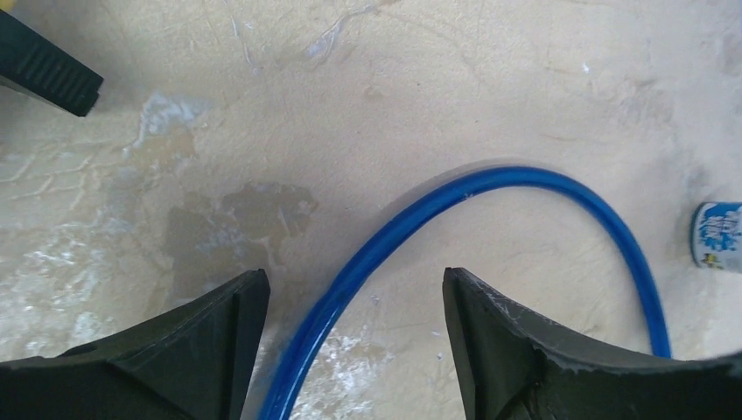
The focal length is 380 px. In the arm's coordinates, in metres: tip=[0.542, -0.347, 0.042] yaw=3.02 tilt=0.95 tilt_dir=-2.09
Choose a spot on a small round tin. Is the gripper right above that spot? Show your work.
Small round tin: at (715, 223)
Going straight down, the gripper lands at: (333, 270)
Error right in the image ≈ 0.358 m
Error up in the image ≈ 0.021 m
Image right, in the arm's axes = (cos(yaw), sin(yaw)) = (cos(3.02), sin(3.02)) = (-0.993, 0.121)
Image up, in the arm's axes = (-sin(yaw), cos(yaw)) = (-0.121, -0.993)
Move = error right × image right + error up × image up = 0.358 × (-0.993, 0.121) + 0.021 × (-0.121, -0.993) = (-0.358, 0.022) m
Target = tip + move = (0.542, -0.347) + (-0.358, 0.022) = (0.184, -0.325) m
Distance to move = √((-0.358)² + 0.022²) = 0.359 m
Lined up (within 0.02 m)? 0.359 ≥ 0.02, so no
